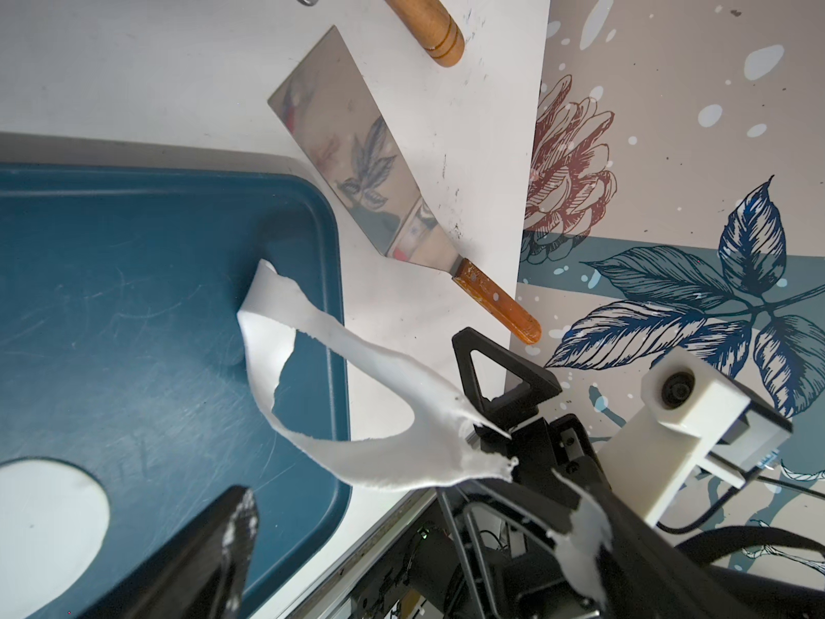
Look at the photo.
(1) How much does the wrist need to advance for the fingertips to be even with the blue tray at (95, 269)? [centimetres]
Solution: Around 7.7 cm.
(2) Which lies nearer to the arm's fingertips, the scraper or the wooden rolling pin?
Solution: The scraper.
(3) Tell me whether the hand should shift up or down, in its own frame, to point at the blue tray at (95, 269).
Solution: Up.
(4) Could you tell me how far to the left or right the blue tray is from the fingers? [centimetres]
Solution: 14.0 cm to the left.
